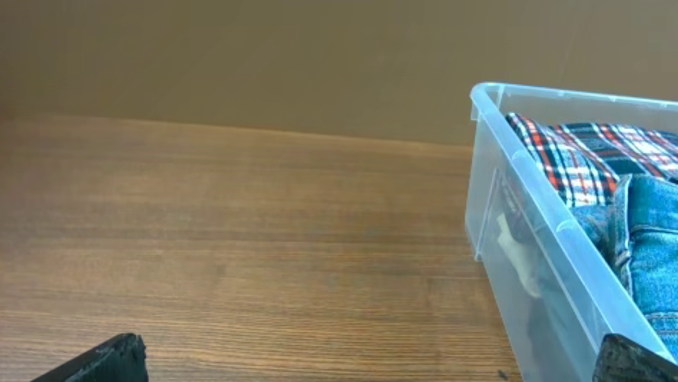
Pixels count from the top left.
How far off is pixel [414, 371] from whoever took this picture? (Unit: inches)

11.8

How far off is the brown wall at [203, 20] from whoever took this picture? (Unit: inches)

21.9

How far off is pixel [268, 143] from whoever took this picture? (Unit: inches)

23.1

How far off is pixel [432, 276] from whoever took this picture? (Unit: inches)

15.1

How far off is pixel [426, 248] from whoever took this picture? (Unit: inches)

16.4

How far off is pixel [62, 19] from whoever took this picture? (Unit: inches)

22.2

